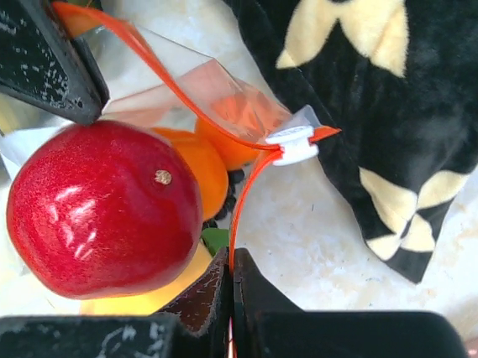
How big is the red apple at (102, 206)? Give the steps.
Physical size ≈ 6.9 cm
Edge pixels: (94, 124), (112, 295)
Apparent size = √((112 - 94)² + (295 - 124)²) = 172 px
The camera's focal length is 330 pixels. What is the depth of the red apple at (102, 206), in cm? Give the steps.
Distance from the camera = focal length × physical size / apparent size = 330 × 6.9 / 172 = 13.2 cm
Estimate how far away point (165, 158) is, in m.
0.139
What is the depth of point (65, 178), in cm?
11.9
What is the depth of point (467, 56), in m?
0.228
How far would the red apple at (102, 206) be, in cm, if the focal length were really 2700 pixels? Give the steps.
Distance from the camera = focal length × physical size / apparent size = 2700 × 6.9 / 172 = 108.3 cm
